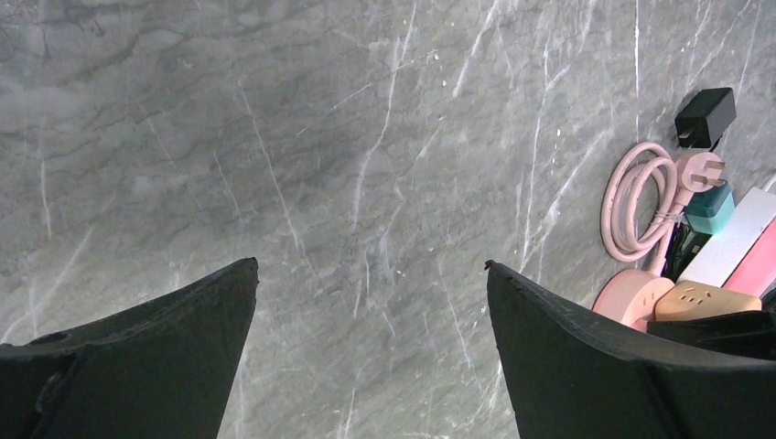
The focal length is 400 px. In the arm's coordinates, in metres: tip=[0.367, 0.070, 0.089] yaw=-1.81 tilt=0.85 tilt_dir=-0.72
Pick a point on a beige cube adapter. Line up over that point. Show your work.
Beige cube adapter: pixel (694, 301)
Spot straight below the gripper: (309, 232)
Gap right in the picture ≈ 0.312 m
Gap up in the picture ≈ -0.074 m
Picture right, in the arm's axes = (cos(yaw), sin(yaw)) = (cos(-1.81), sin(-1.81)) = (-0.237, -0.972)
Picture up, in the arm's axes = (-sin(yaw), cos(yaw)) = (0.972, -0.237)
Move = gap right × picture right + gap up × picture up = 0.312 × (-0.237, -0.972) + (-0.074) × (0.972, -0.237) = (-0.146, -0.286) m
New position = tip + move = (0.367, 0.070) + (-0.146, -0.286) = (0.221, -0.216) m
Distance to move = √((-0.146)² + (-0.286)²) = 0.321 m
Lined up to begin with (within 0.02 m)? 0.321 ≥ 0.02, so no
